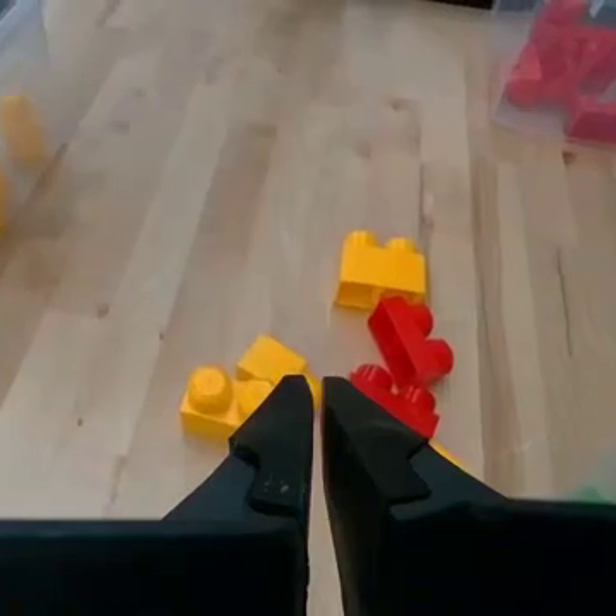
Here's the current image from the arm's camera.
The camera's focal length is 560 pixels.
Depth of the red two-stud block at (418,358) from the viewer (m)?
0.382 m
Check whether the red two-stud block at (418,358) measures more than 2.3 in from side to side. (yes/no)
no
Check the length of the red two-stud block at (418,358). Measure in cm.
6.9 cm
